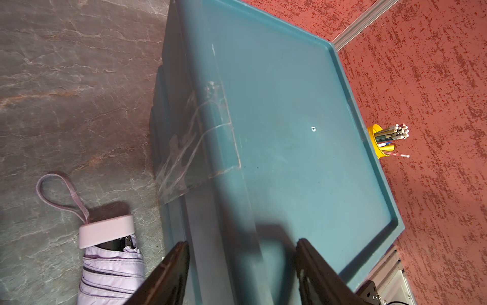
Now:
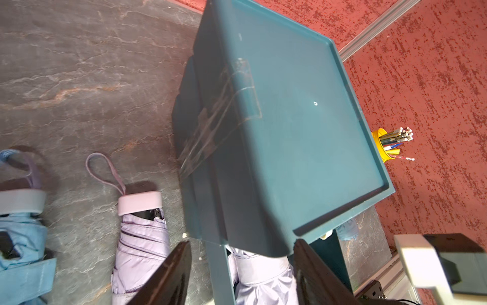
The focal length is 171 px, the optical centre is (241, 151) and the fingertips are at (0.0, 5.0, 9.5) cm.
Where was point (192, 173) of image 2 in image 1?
[167, 203]
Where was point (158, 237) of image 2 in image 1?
[128, 270]
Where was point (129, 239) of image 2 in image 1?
[93, 277]
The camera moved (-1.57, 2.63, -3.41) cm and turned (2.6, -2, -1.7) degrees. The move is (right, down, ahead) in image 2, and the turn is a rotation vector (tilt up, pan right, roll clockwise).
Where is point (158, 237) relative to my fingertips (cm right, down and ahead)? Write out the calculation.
In image 1: (128, 270)
Lens distortion: small
Corrected for the turn = (128, 270) rotated by (-2.6, 2, 1.7) degrees = (129, 276)
Shift in y = 276 - 237 = 39 px
Pixels from centre = 276 - 151 = 125 px
Depth = (focal length · move down - pixels from centre · move ahead) / shift = (171 · 2.63 - 125 · (-3.41)) / 39 = (449.73 - (-426.25)) / 39 = 875.98 / 39 = 22.5 cm
Right of the camera ≈ -11.0 cm
Down from the camera ≈ 10.6 cm
Offset = (right, down, depth) - fingertips = (-11.0, 10.6, 22.5) - (0.0, 5.0, 9.5) = (-11.0, 5.6, 13.0) cm
Between the fingers? no
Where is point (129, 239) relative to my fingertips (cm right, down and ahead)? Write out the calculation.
In image 1: (93, 277)
Lens distortion: small
Corrected for the turn = (93, 277) rotated by (-2.6, 2, 1.7) degrees = (95, 281)
Shift in y = 281 - 239 = 42 px
Pixels from centre = 281 - 151 = 130 px
Depth = (focal length · move down - pixels from centre · move ahead) / shift = (171 · 2.63 - 130 · (-3.41)) / 42 = (449.73 - (-443.3)) / 42 = 893.03 / 42 = 21.3 cm
Right of the camera ≈ -13.9 cm
Down from the camera ≈ 10.3 cm
Offset = (right, down, depth) - fingertips = (-13.9, 10.3, 21.3) - (0.0, 5.0, 9.5) = (-13.9, 5.3, 11.8) cm
Between the fingers? no
